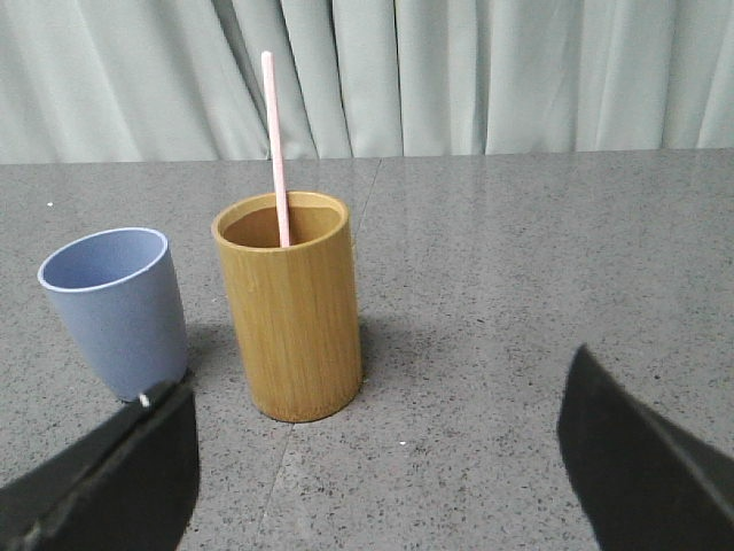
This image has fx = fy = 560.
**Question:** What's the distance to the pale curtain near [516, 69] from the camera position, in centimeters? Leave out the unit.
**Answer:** 68.8

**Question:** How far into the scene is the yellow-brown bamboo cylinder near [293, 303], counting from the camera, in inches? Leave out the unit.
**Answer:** 12.7

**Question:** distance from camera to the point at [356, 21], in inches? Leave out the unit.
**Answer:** 27.0

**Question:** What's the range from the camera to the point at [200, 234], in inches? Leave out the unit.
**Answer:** 24.2

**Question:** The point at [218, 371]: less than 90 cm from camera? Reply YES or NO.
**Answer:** YES

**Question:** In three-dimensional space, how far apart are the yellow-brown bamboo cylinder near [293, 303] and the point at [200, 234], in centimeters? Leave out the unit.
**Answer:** 32.9

